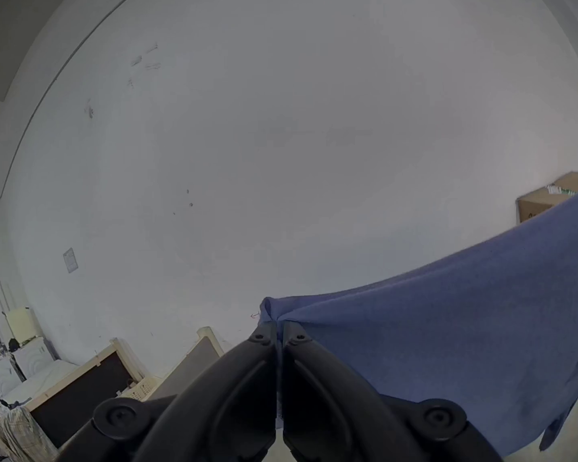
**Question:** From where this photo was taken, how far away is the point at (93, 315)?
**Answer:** 1236 mm.

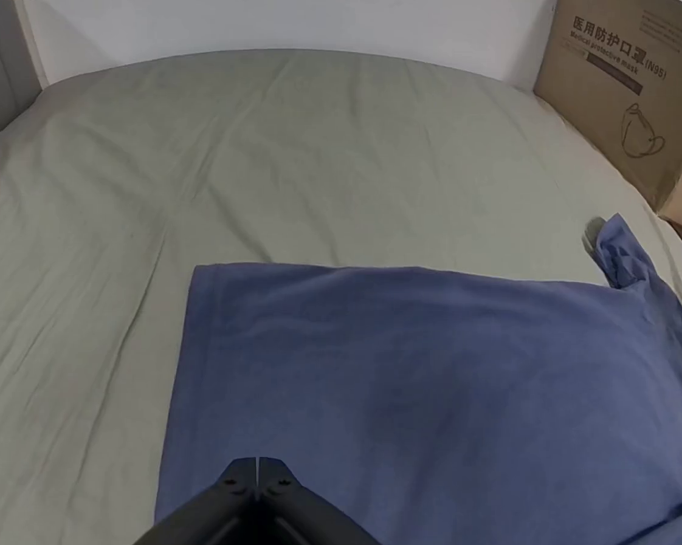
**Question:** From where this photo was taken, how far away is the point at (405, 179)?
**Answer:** 393 mm.

